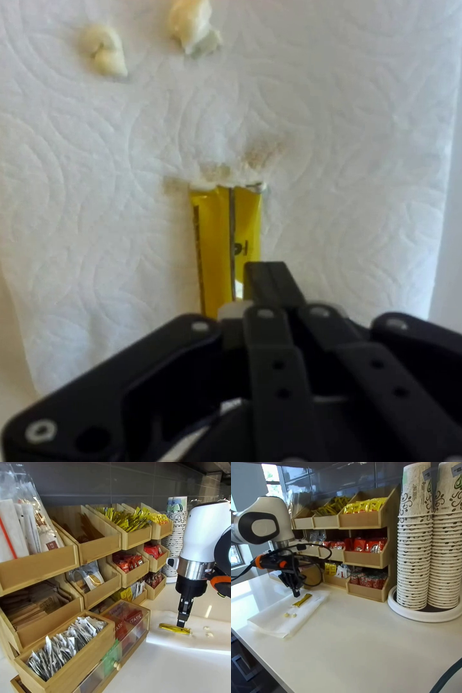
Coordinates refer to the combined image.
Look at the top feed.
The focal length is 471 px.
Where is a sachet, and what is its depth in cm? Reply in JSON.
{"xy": [216, 250], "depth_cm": 18.9}
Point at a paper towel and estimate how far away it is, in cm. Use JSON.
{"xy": [77, 193], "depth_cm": 18.3}
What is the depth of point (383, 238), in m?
0.19
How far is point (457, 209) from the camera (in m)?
0.19
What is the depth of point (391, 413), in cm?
8.3
